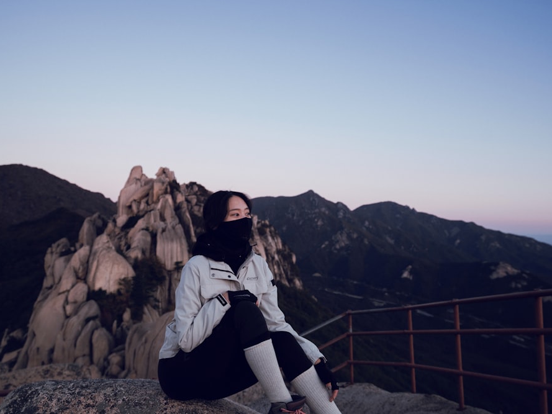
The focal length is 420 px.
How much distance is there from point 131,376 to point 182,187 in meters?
35.2

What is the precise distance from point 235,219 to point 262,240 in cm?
6923

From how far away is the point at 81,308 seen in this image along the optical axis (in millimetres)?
29742

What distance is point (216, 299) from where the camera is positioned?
119 inches

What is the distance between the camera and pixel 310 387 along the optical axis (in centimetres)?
301

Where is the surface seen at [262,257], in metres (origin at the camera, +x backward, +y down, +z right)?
(-3.54, 0.43, -0.12)

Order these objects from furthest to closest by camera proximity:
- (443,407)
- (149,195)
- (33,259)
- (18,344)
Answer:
(33,259)
(149,195)
(18,344)
(443,407)

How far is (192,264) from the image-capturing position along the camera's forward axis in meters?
3.15

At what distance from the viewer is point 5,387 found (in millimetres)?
18988

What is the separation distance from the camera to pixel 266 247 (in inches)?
2809

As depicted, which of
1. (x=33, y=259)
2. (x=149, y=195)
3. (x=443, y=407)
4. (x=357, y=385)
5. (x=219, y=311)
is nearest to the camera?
(x=219, y=311)

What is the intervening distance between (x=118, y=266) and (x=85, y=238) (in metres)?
7.24

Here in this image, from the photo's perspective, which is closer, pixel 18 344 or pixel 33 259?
pixel 18 344

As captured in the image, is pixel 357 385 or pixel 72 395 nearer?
pixel 72 395

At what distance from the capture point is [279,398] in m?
2.87

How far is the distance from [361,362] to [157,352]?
12.1 m

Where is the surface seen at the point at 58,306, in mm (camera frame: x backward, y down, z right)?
(-30358, 7190, -15768)

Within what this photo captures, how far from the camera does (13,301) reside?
165 feet

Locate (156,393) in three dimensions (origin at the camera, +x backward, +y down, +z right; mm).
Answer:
(-3323, 1473, -945)

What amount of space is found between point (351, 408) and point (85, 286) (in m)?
29.9

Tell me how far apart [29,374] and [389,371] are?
66.0 meters

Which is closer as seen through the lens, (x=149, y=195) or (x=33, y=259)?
(x=149, y=195)

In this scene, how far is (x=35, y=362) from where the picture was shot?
28.6m
